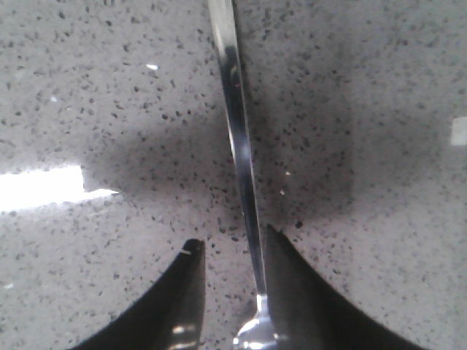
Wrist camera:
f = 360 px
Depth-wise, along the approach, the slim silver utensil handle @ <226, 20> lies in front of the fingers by 4.8 centimeters.
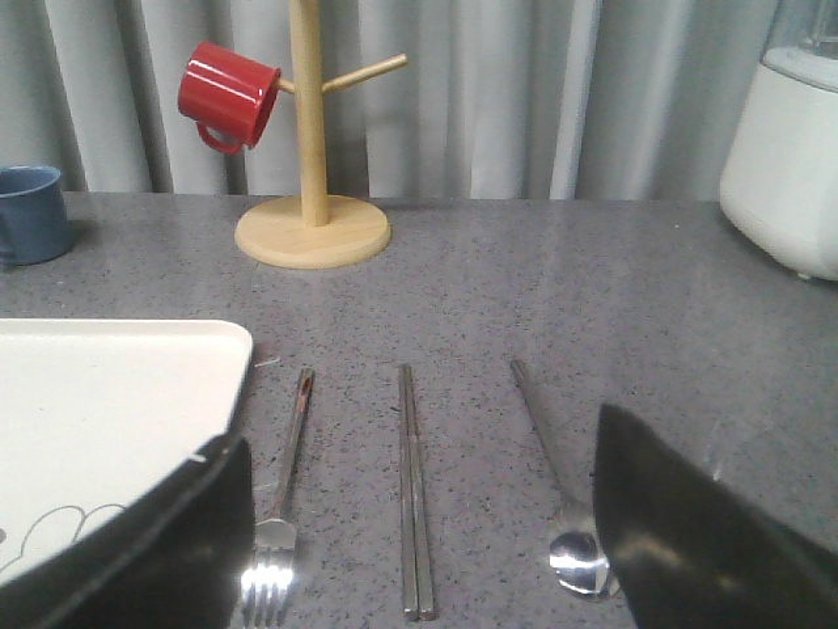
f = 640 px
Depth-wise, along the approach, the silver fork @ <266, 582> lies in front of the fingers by 14.2 centimeters.
